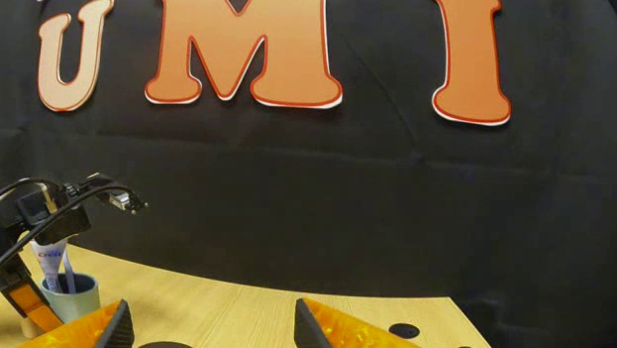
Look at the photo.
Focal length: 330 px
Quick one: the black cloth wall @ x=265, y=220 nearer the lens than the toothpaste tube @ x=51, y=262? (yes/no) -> no
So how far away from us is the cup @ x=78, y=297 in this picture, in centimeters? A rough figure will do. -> 27 cm
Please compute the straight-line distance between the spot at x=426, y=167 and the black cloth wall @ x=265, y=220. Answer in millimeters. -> 290 mm
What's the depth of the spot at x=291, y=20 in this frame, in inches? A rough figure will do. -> 18 in
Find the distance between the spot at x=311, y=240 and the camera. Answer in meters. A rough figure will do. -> 0.54 m
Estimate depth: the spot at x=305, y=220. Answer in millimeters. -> 536 mm
